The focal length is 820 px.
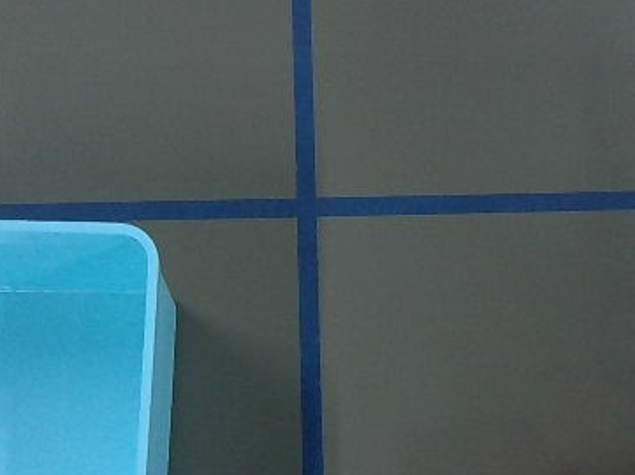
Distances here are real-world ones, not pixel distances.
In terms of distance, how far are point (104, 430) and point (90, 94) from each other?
0.17 m

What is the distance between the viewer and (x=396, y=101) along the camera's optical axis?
42.7cm

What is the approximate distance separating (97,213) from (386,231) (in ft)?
0.47

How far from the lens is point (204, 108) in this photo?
0.42m

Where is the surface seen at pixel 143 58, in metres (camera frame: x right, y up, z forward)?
(-0.090, 0.092, 0.429)

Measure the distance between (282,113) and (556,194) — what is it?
0.15 m

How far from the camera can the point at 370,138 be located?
42.2 centimetres

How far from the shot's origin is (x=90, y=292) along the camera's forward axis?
0.40 metres

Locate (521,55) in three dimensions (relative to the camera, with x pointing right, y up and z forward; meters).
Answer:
(0.108, 0.096, 0.433)

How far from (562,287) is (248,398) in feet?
0.54

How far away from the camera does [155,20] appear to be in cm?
43.4

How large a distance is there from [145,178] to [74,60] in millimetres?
73

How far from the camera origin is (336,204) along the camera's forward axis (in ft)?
1.36

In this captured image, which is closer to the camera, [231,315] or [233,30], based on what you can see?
[231,315]

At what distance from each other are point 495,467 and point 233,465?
12.6 cm

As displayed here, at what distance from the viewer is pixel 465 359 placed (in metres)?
0.40

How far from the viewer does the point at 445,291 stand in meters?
0.41

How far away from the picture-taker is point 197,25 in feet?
1.42

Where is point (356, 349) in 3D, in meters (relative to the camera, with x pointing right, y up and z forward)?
(0.019, -0.055, 0.399)

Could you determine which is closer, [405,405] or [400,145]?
[405,405]

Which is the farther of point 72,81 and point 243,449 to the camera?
point 72,81
